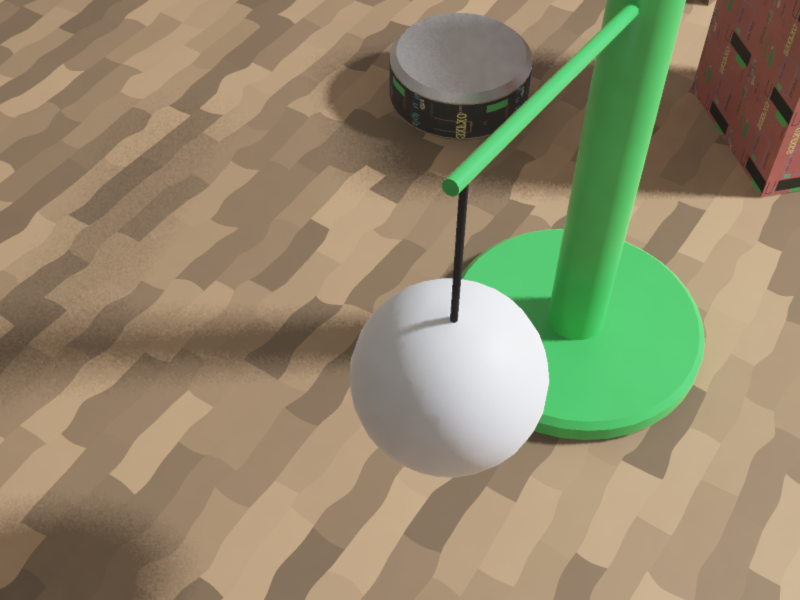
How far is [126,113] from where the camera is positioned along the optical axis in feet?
2.063

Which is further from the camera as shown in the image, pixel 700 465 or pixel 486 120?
pixel 486 120

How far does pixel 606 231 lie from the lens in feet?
1.458

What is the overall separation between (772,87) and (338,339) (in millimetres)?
268

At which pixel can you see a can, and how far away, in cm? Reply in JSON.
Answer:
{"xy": [459, 75], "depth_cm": 59.9}

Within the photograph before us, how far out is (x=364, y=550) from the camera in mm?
448

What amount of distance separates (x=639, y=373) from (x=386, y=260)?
0.483ft

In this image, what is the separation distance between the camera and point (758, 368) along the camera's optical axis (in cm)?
51.1

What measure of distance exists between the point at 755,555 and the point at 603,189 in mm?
172

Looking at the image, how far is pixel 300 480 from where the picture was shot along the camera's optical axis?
1.540 feet

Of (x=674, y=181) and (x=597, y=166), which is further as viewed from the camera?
(x=674, y=181)

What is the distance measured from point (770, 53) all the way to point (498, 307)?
30.5cm

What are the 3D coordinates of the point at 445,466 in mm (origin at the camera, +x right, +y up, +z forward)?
(14, -53, 330)

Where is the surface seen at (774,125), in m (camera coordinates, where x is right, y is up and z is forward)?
(0.202, 0.094, 0.559)

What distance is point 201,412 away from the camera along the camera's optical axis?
0.492m

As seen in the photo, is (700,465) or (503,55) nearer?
(700,465)

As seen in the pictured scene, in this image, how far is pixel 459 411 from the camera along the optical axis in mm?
317

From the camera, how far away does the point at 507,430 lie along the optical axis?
1.068ft
